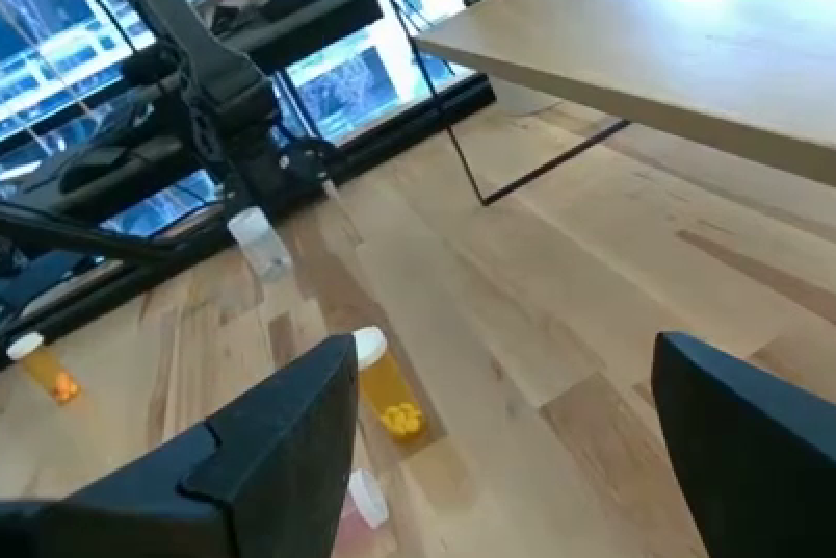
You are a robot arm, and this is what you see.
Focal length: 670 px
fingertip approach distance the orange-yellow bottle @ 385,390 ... 19.9 cm.
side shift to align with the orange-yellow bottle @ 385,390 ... 4.5 cm to the left.
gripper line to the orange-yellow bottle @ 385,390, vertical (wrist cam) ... 13.3 cm down.
